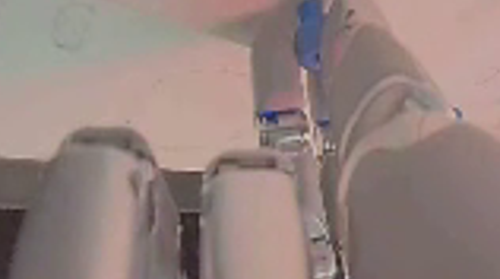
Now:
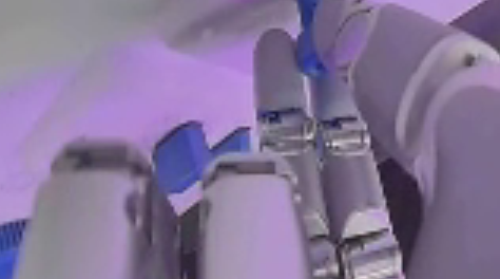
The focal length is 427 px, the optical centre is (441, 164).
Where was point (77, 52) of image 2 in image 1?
out of view
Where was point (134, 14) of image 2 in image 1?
out of view
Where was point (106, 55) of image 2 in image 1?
out of view
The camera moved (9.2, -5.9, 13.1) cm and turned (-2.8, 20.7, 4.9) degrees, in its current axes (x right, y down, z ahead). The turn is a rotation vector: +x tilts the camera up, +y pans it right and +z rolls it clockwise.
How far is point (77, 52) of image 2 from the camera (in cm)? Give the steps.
In image 1: out of view, so can't triangulate
Depth: about 8.7 cm
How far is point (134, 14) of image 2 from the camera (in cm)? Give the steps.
In image 1: out of view, so can't triangulate
Depth: about 9.2 cm
